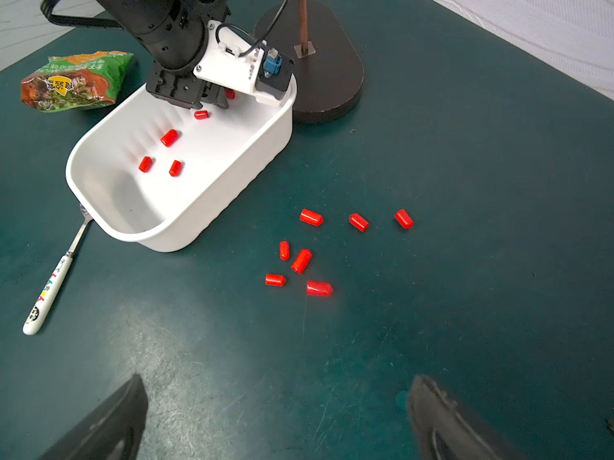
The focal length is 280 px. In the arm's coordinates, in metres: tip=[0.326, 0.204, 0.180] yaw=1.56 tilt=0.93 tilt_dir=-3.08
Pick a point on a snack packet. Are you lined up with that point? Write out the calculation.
Snack packet: at (77, 80)
Spot straight below the gripper: (292, 391)
Gap right in the image ≈ -0.275 m
Gap up in the image ≈ 0.340 m
Image right, in the arm's axes = (cos(yaw), sin(yaw)) = (cos(1.56), sin(1.56)) = (0.011, 1.000)
Image up, in the arm's axes = (-sin(yaw), cos(yaw)) = (-1.000, 0.011)
Move = gap right · image right + gap up · image up = -0.275 · (0.011, 1.000) + 0.340 · (-1.000, 0.011) = (-0.343, -0.271) m
Goal = tip + move = (0.326, 0.204) + (-0.343, -0.271) = (-0.017, -0.067) m
Length of the move = √((-0.343)² + (-0.271)²) = 0.437 m
Lined up (within 0.02 m)? 0.437 ≥ 0.02, so no
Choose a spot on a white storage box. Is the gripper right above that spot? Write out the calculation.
White storage box: at (214, 203)
Spot straight below the gripper: (292, 391)
Gap right in the image ≈ -0.079 m
Gap up in the image ≈ 0.168 m
Image right, in the arm's axes = (cos(yaw), sin(yaw)) = (cos(1.56), sin(1.56)) = (0.011, 1.000)
Image up, in the arm's axes = (-sin(yaw), cos(yaw)) = (-1.000, 0.011)
Move = gap right · image right + gap up · image up = -0.079 · (0.011, 1.000) + 0.168 · (-1.000, 0.011) = (-0.169, -0.077) m
Goal = tip + move = (0.326, 0.204) + (-0.169, -0.077) = (0.157, 0.127) m
Length of the move = √((-0.169)² + (-0.077)²) = 0.186 m
Lined up (within 0.02 m)? 0.186 ≥ 0.02, so no
